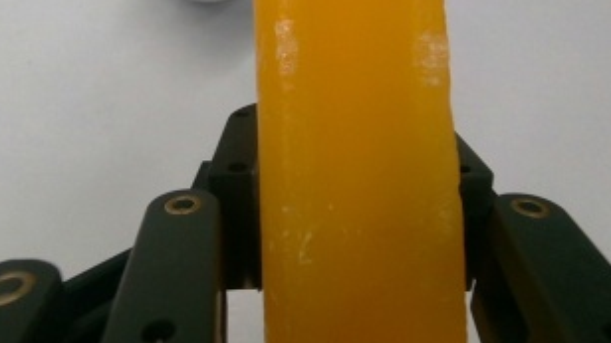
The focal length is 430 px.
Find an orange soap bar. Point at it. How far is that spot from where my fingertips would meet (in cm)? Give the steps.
Where the fingertips would meet: pixel (322, 132), depth ≈ 10.8 cm
Orange soap bar: pixel (360, 205), depth ≈ 7.4 cm
Forward = object depth - fingertip depth = 7.4 - 10.8 = -3.4 cm
Right of the fingertips ≈ 0.5 cm
Down from the fingertips ≈ 1.4 cm
Straight-line distance = √(forward² + right² + down²) = √((-3.4)² + 0.5² + 1.4²) = 3.7 cm
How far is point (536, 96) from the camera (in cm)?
25.1
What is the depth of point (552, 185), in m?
0.235
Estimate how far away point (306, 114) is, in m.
0.075
